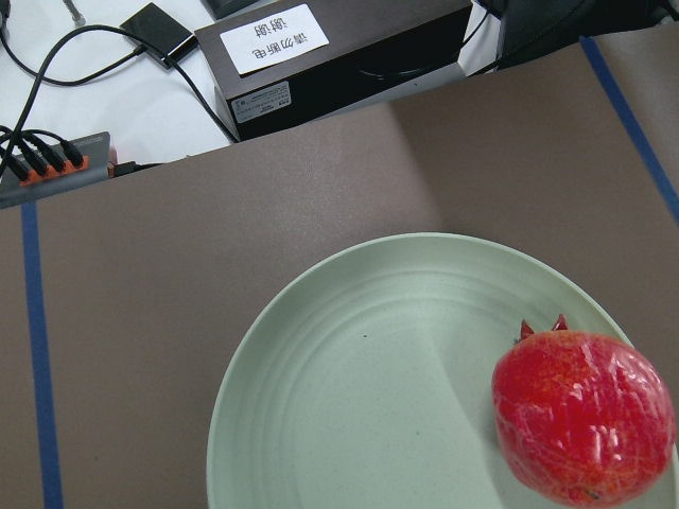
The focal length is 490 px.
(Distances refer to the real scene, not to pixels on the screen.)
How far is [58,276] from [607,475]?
0.310 meters

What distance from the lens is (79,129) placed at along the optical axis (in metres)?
0.455

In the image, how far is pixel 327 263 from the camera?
0.886 feet

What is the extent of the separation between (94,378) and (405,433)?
0.589ft

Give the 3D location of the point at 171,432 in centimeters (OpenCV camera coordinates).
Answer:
(-9.3, 10.0, 27.1)

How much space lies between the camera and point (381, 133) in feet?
1.102

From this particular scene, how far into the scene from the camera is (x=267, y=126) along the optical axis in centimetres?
43.0

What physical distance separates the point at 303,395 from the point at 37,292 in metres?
0.178

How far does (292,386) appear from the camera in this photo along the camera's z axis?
267 mm

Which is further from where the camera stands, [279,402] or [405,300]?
[405,300]

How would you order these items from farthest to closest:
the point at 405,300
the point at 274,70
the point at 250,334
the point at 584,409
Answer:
the point at 274,70
the point at 405,300
the point at 250,334
the point at 584,409

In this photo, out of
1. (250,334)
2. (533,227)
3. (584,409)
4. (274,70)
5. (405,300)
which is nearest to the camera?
(584,409)

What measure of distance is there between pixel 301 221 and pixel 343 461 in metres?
0.145

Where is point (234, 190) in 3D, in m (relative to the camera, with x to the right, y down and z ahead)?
(-0.069, -0.041, 0.323)

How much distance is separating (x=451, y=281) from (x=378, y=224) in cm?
6.0

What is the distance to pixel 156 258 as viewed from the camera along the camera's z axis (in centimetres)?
30.7

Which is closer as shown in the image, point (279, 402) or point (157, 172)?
point (279, 402)

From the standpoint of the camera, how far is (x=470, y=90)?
34.7 cm

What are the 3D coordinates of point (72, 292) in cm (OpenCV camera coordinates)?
(-16.4, 2.4, 30.0)

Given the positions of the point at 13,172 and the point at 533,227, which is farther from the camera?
the point at 13,172

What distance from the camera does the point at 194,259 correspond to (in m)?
0.306

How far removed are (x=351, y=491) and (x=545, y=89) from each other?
29.3 centimetres

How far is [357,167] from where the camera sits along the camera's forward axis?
0.327 m
